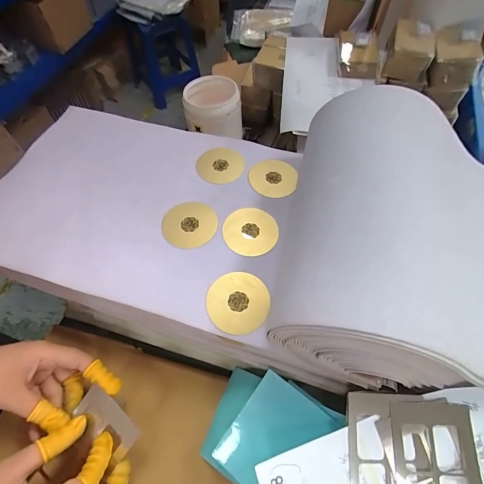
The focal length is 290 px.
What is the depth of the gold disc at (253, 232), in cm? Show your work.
Edges: (221, 232), (279, 232)
Actual span ≈ 6.2 cm
Apparent span = 279 - 221 = 58 px
Depth = focal length * actual span / apparent span = 290 * 6.2 / 58 = 31.0 cm
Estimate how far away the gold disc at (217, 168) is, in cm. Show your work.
Edges: (195, 166), (244, 166)
Actual span ≈ 6.1 cm
Apparent span = 244 - 195 = 49 px
Depth = focal length * actual span / apparent span = 290 * 6.1 / 49 = 36.1 cm
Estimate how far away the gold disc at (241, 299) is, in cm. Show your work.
Edges: (205, 303), (270, 303)
Actual span ≈ 6.3 cm
Apparent span = 270 - 205 = 65 px
Depth = focal length * actual span / apparent span = 290 * 6.3 / 65 = 28.1 cm
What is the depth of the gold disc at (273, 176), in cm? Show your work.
Edges: (248, 178), (297, 178)
Actual span ≈ 6.1 cm
Apparent span = 297 - 248 = 49 px
Depth = focal length * actual span / apparent span = 290 * 6.1 / 49 = 36.1 cm
